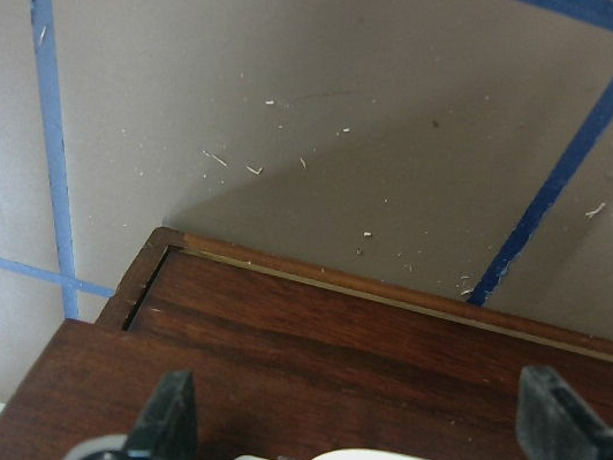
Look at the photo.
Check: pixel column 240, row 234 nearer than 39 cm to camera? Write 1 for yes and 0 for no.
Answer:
1
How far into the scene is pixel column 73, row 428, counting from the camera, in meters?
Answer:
0.203
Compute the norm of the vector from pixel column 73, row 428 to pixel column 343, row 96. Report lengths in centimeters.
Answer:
17.2
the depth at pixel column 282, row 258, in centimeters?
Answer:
29.7
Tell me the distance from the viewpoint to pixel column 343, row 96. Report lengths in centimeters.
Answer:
23.5
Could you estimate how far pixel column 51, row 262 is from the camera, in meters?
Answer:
0.339
